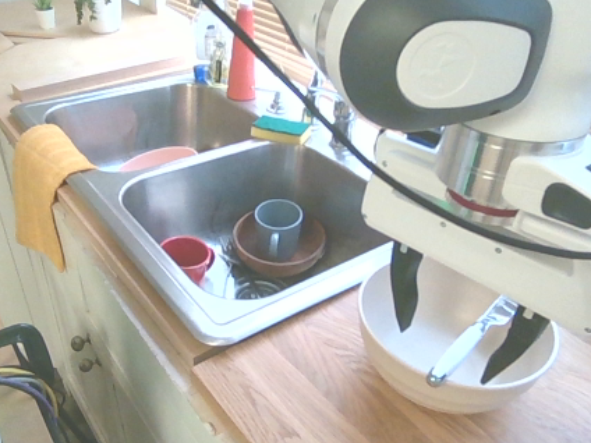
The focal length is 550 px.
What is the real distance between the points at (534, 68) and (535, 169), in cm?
6.7
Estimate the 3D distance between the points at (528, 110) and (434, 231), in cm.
12.8
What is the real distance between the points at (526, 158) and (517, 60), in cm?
7.2
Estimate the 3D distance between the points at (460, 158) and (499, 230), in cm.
6.7
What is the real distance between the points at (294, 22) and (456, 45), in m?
0.133
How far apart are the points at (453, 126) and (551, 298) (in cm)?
13.6
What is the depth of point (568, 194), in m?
0.325
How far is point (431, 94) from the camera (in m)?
0.288
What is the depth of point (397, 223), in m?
0.451
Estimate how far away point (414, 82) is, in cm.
28.4
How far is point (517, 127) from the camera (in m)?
0.327
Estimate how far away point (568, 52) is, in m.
0.297
